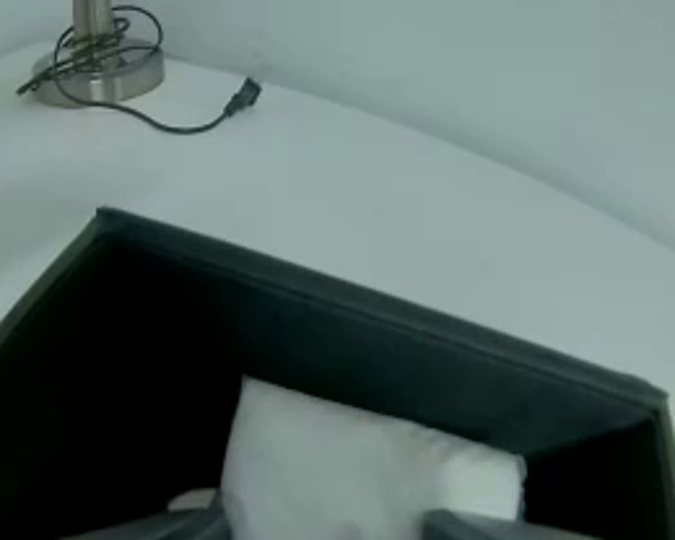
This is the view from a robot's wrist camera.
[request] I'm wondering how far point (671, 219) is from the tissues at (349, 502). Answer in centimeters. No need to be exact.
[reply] 48
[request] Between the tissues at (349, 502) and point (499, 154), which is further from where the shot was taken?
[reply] point (499, 154)
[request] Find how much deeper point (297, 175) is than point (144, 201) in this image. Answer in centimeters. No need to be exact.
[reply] 5
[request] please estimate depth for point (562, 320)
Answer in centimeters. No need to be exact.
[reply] 27
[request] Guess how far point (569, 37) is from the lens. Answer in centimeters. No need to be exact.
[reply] 33
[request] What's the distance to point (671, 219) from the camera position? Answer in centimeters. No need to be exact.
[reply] 38
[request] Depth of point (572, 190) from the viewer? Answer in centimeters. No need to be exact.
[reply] 41
